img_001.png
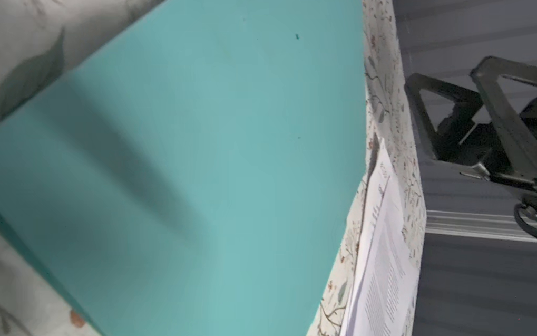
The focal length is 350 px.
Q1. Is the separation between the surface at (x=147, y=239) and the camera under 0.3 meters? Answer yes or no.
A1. yes

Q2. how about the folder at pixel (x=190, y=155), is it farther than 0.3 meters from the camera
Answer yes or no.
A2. no

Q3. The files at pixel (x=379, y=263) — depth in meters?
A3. Its depth is about 0.486 meters.

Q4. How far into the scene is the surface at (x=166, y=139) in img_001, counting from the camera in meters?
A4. Close to 0.124 meters.

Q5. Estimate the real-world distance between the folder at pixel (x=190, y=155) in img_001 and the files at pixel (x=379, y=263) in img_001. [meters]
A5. Roughly 0.407 meters in a straight line.

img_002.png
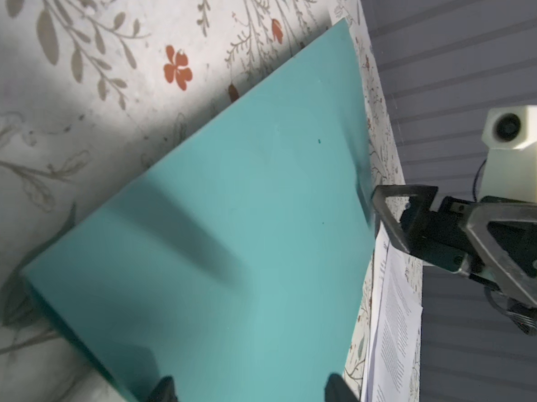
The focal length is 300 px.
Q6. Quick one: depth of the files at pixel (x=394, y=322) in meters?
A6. Depth: 0.480 meters.

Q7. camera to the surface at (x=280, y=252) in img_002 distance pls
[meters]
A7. Around 0.165 meters.

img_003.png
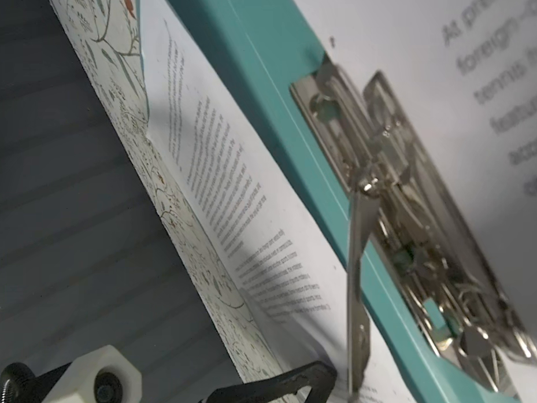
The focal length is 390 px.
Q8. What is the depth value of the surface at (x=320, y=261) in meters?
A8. The depth is 0.159 meters.

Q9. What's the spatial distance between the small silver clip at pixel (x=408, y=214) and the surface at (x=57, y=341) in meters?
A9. It comes to 0.619 meters.

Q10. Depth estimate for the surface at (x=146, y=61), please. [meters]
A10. It's roughly 0.262 meters from the lens.

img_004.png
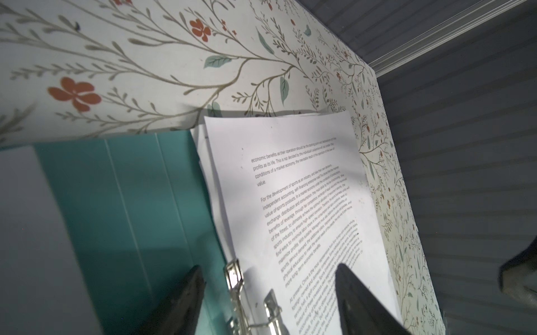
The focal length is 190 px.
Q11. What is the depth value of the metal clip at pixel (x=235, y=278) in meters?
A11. Around 0.111 meters.

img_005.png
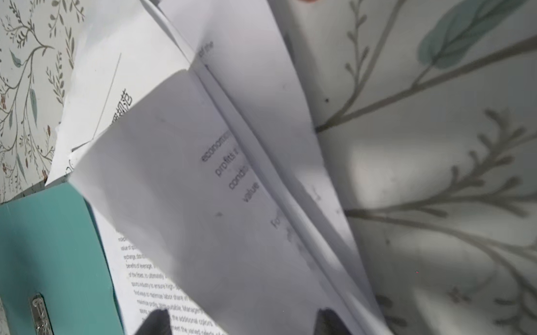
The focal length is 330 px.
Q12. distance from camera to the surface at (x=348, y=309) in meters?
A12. Roughly 0.114 meters from the viewpoint.

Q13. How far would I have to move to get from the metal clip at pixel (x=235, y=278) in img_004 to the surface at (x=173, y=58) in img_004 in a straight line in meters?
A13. It comes to 0.131 meters.

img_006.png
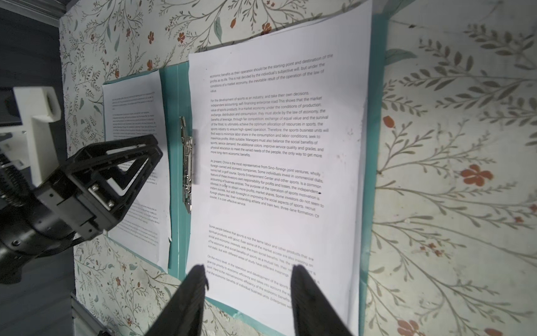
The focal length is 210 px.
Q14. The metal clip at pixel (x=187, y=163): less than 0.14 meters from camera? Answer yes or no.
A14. no

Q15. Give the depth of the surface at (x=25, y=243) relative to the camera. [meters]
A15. 0.181 meters.

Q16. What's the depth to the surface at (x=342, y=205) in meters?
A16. Roughly 0.199 meters.

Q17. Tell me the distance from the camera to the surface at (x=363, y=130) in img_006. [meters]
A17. Approximately 0.186 meters.

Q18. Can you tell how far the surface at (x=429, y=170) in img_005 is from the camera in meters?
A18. 0.089 meters or so.

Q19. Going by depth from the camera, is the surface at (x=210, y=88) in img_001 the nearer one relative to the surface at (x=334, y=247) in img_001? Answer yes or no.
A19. yes

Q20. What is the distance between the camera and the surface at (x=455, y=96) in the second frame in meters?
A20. 0.529 meters, roughly.

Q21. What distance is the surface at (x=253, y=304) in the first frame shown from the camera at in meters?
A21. 0.187 meters or so.

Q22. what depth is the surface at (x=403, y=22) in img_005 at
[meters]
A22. About 0.083 meters from the camera.

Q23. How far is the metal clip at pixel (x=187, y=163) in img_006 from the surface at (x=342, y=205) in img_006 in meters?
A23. Approximately 0.200 meters.

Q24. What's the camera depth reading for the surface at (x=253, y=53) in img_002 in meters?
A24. About 0.182 meters from the camera.

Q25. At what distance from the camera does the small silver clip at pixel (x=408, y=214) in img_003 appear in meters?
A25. 0.091 meters from the camera.

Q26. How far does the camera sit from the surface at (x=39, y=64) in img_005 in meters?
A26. 0.235 meters, roughly.

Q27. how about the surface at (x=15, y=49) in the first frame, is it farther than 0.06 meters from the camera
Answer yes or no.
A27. yes

